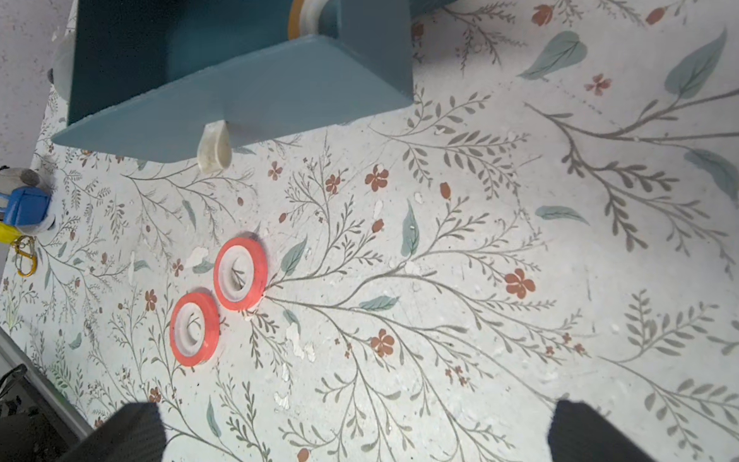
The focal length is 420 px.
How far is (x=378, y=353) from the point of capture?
270 millimetres

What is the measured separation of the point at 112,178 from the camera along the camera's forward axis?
458 mm

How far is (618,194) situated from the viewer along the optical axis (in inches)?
8.21

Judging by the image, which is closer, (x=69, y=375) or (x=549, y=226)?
(x=549, y=226)

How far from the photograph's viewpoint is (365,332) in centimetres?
27.6

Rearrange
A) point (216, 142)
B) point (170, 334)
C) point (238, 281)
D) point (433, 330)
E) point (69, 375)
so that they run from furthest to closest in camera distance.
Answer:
point (69, 375), point (170, 334), point (238, 281), point (433, 330), point (216, 142)

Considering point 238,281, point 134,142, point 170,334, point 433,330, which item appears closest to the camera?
point 134,142

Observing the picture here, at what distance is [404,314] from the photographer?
26.3cm

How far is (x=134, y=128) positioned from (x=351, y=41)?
0.13 metres

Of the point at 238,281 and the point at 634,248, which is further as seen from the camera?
the point at 238,281

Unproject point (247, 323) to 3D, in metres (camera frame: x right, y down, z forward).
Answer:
(-0.094, 0.065, 0.331)

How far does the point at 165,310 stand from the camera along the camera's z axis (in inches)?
15.21

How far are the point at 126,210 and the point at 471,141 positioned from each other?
1.208 ft

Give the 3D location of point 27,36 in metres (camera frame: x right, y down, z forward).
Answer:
(-0.529, -0.281, 0.611)

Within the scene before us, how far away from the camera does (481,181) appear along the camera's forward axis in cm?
24.4

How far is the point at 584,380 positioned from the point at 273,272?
20.9 centimetres

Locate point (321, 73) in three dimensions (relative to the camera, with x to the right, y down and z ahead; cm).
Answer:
(-1.7, -5.3, 14.6)

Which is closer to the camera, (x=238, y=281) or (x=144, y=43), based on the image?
(x=144, y=43)

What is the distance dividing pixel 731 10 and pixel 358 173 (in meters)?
0.21

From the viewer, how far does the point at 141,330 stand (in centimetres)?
40.2

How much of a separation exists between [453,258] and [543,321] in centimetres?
5.5

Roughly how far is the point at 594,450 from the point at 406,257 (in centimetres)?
17.9

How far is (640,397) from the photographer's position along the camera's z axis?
0.20 m
